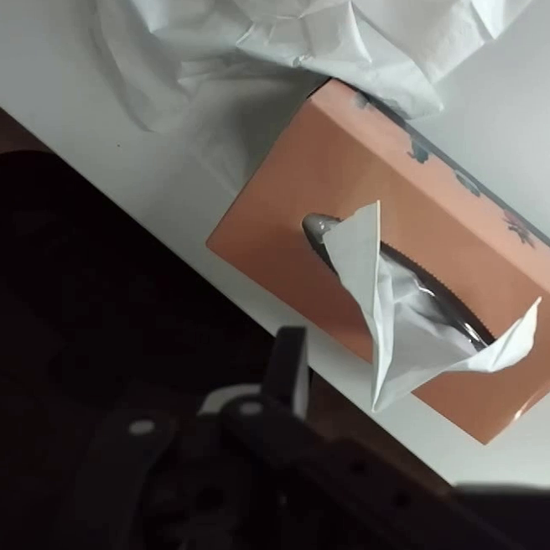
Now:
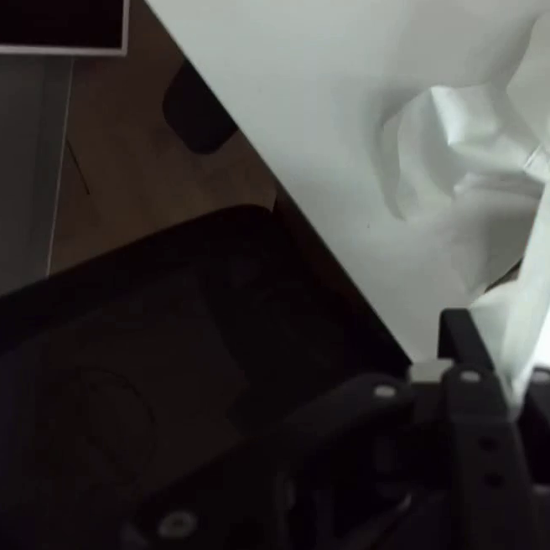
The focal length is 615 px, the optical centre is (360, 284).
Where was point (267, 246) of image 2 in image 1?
[52, 193]
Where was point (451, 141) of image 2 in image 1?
[153, 27]
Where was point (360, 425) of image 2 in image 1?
on the gripper
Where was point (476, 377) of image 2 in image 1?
on the gripper
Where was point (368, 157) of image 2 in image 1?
[94, 67]
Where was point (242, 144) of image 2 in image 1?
hidden
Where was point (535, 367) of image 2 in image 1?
moved
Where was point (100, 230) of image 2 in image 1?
out of view
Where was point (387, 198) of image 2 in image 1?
[127, 109]
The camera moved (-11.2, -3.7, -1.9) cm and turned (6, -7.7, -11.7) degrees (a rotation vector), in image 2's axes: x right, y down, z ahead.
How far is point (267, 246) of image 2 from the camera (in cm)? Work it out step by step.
Same point in image 1: (52, 193)
Lens distortion: small
With the camera's turn undone = (52, 193) rotated by (-6, 7.7, 11.7) degrees = (169, 212)
Parallax in x = 169 − 267 = -98 px
Pixels from centre = 169 − 360 = -191 px
Depth = (focal length × move right − pixels from centre × move ahead) / parallax = (615 × (-11.2) − (-191) × (-1.9)) / (-98) = (-6888 − 362.9) / (-98) = -7250.9 / (-98) = 74.0 cm
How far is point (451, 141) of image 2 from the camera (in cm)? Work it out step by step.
Same point in image 1: (153, 27)
Lens distortion: small
With the camera's turn undone = (153, 27) rotated by (-6, 7.7, 11.7) degrees = (293, 80)
Parallax in x = 293 − 451 = -158 px
Pixels from centre = 293 − 360 = -67 px
Depth = (focal length × move right − pixels from centre × move ahead) / parallax = (615 × (-11.2) − (-67) × (-1.9)) / (-158) = (-6888 − 127.3) / (-158) = -7015.3 / (-158) = 44.4 cm
